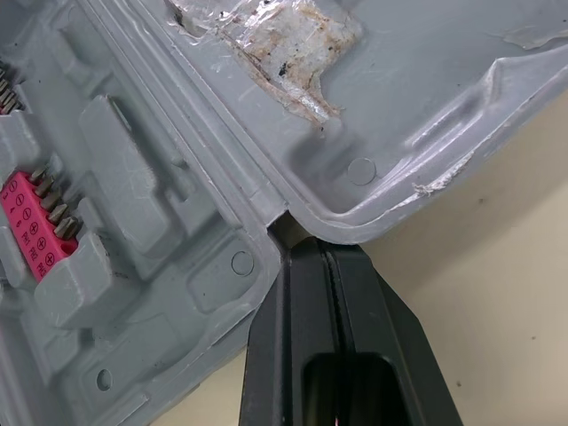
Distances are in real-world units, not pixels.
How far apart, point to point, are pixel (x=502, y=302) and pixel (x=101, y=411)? approx. 0.131 meters
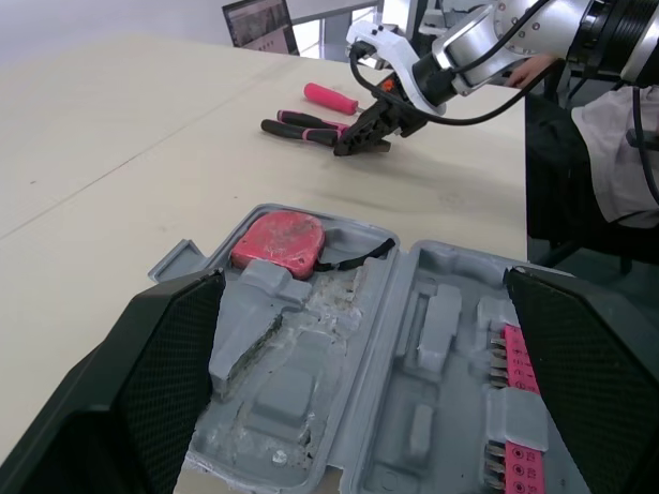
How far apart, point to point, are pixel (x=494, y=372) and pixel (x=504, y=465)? approx. 0.054 meters
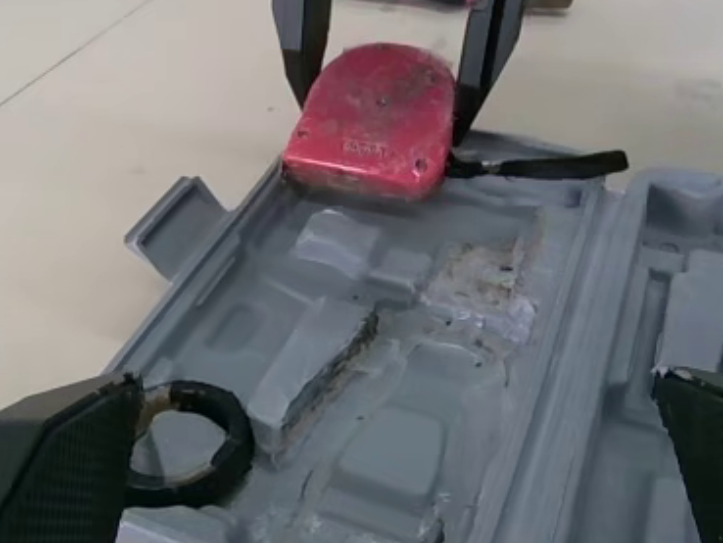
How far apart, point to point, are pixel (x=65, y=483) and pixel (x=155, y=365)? approx. 0.165 meters
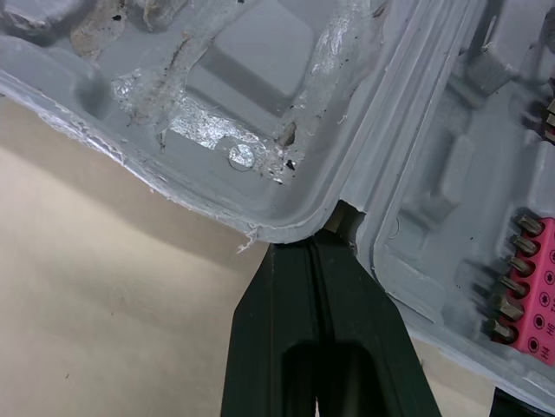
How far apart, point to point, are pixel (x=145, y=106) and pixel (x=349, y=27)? approx. 0.076 meters
